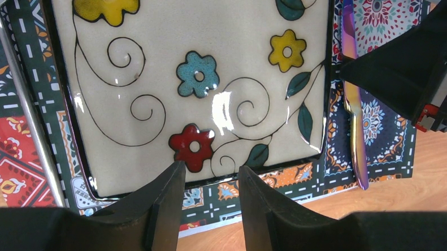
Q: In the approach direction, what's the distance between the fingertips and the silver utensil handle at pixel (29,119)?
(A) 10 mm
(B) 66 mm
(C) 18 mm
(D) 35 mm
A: (D)
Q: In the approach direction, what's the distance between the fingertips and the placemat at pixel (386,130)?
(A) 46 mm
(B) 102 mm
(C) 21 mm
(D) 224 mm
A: (B)
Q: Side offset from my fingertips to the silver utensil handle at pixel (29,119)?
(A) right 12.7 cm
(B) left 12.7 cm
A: (B)
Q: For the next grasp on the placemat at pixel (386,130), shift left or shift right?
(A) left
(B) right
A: (B)
